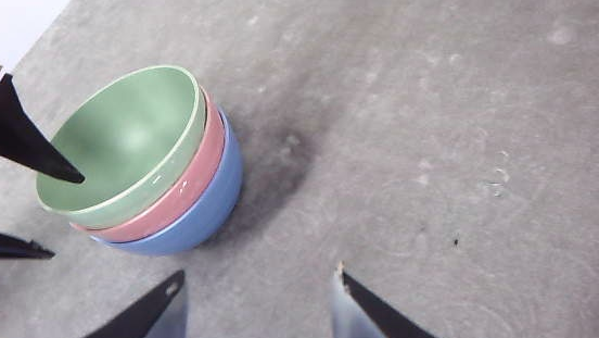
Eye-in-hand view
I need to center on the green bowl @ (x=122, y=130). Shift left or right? left
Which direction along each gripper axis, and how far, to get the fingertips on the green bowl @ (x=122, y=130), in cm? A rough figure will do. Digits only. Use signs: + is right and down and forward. [-12, 4, 32]
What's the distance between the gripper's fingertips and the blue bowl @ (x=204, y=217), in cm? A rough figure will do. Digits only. 23
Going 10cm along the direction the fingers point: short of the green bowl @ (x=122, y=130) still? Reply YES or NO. YES
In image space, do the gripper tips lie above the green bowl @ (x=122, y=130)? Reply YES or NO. NO
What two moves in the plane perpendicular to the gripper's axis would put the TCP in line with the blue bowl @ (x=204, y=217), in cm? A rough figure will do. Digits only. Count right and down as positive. [-4, 8]
